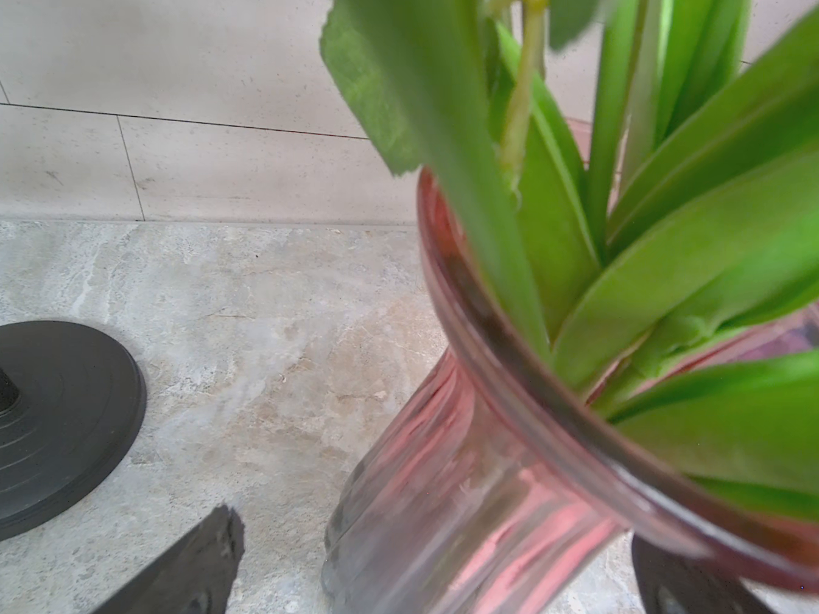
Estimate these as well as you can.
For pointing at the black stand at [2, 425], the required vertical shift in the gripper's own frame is down.
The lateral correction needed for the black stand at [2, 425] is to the left.
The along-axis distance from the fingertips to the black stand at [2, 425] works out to 8.9 centimeters.
